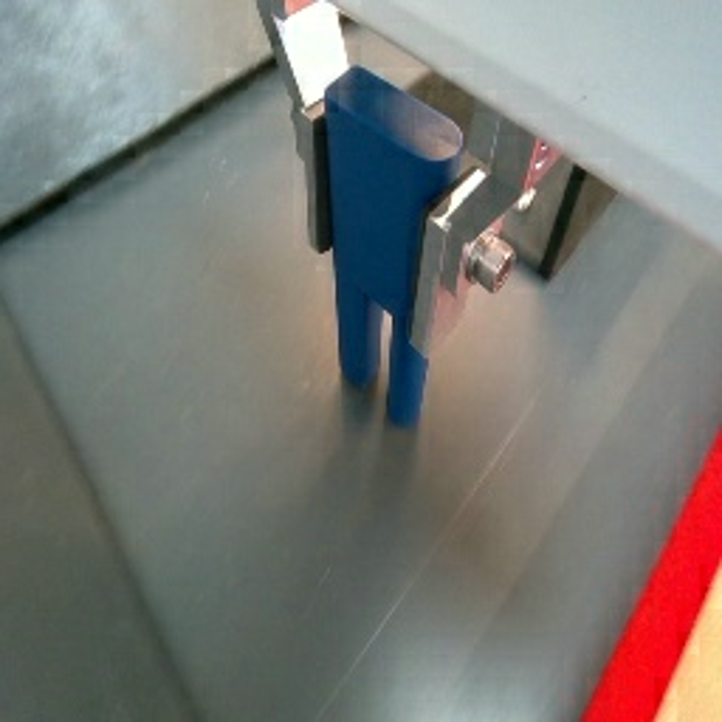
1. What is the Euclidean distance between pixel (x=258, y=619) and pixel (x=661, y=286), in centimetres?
Just about 22.6 cm.
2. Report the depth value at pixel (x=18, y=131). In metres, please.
It's roughly 0.242 m from the lens.
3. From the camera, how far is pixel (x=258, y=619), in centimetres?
Somewhere near 15.6 cm.
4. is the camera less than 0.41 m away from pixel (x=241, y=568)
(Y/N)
Y
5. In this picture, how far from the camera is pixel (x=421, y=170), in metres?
Around 0.106 m.
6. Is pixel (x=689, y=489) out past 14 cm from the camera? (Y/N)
Y
